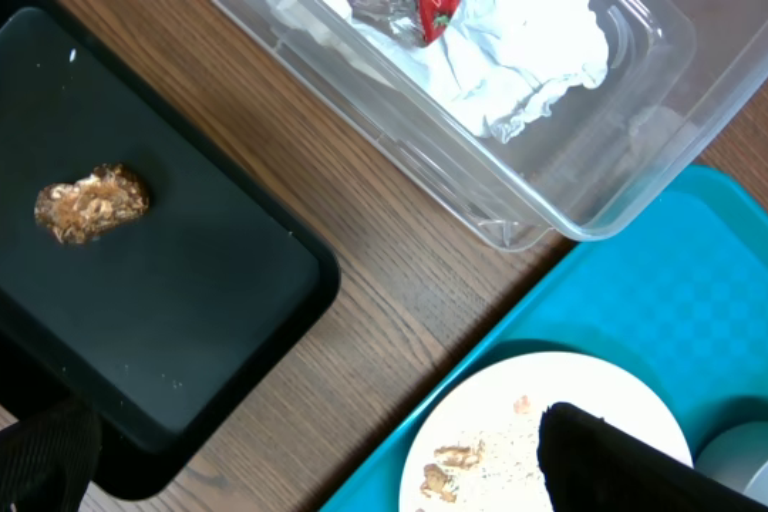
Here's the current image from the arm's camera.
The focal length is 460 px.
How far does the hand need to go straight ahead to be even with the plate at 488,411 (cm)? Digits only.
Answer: 15.2
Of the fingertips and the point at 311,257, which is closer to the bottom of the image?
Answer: the fingertips
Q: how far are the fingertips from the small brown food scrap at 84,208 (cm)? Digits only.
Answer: 22.7
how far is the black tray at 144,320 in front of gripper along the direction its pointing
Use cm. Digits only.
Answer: 17.5
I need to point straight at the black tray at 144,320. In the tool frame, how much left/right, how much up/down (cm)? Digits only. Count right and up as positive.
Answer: -11.2, -9.3
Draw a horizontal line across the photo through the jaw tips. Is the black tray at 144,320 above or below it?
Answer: above
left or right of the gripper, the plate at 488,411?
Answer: right
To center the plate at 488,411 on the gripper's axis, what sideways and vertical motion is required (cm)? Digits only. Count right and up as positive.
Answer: 10.8, -14.7
